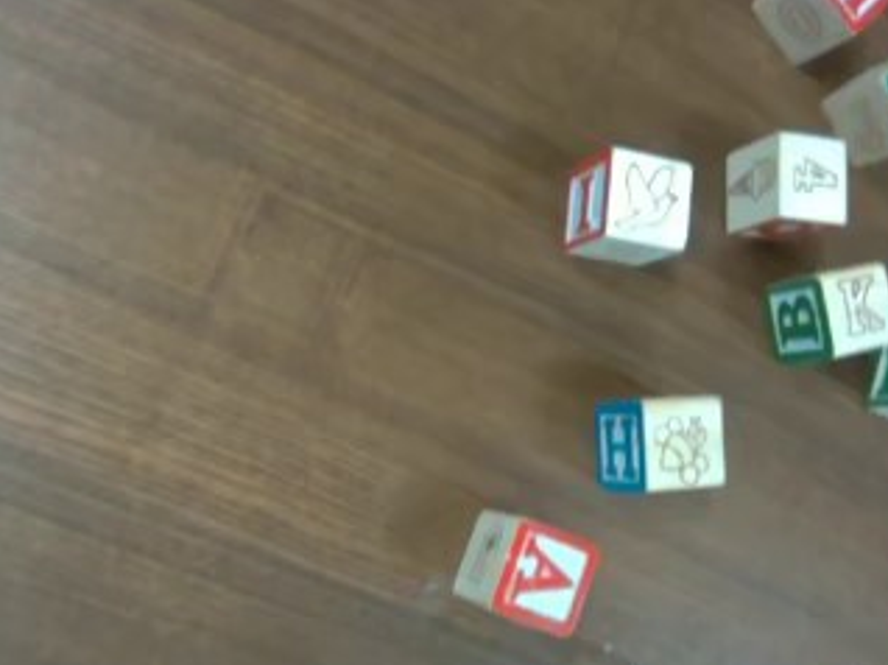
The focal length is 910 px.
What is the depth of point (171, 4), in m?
0.28
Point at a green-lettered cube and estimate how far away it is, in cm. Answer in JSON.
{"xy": [830, 308], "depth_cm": 31.1}
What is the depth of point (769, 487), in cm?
33.7
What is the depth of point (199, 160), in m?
0.28
